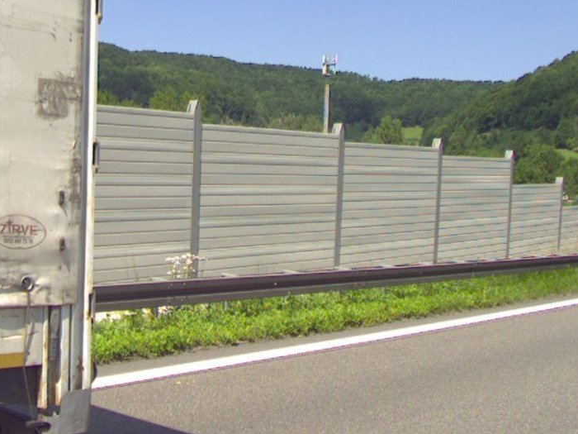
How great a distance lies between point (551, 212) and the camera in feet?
82.0

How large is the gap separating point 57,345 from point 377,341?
421cm

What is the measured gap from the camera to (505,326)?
12.3 metres

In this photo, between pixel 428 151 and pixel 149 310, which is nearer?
pixel 149 310

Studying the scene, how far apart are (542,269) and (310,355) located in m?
10.6

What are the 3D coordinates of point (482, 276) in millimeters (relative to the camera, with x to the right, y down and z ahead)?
(3573, 1095, 16960)

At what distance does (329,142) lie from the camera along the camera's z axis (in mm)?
15665

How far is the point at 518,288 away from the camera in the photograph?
54.6 feet

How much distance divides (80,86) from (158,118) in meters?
8.98

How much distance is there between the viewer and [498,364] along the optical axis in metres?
9.11

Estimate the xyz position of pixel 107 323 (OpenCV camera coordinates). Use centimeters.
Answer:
(-203, 116, 904)

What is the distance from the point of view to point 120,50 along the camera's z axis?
3.48m

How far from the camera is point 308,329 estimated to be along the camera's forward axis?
1091 centimetres

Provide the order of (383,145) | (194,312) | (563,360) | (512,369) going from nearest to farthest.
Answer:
(512,369) < (563,360) < (194,312) < (383,145)

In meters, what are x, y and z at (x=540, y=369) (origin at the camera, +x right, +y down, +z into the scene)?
(2.40, 1.45, 8.85)

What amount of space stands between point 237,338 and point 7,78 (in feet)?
23.2

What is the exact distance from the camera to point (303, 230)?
50.0 feet

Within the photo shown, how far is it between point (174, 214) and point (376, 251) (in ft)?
19.3

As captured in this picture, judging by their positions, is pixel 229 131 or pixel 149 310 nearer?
pixel 149 310

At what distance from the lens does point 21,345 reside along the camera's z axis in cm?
788

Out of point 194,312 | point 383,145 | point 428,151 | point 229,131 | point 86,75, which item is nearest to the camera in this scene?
point 86,75

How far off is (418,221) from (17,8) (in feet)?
52.4

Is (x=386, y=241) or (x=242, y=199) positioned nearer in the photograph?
(x=242, y=199)
